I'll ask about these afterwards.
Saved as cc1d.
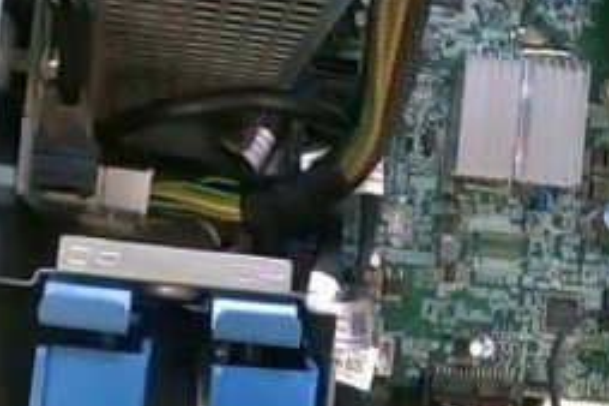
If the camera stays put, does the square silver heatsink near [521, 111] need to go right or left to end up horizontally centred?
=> left
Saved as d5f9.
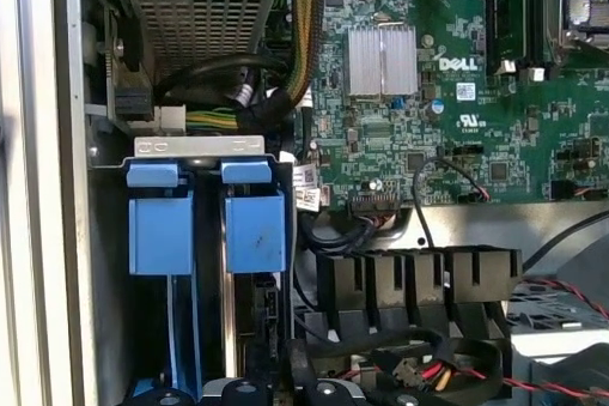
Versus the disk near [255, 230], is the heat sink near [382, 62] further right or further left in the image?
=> right
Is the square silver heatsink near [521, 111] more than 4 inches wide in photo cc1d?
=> nope
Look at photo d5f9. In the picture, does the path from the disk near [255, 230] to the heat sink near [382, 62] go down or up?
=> up
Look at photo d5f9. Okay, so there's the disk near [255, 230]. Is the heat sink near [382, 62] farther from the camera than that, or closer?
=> farther
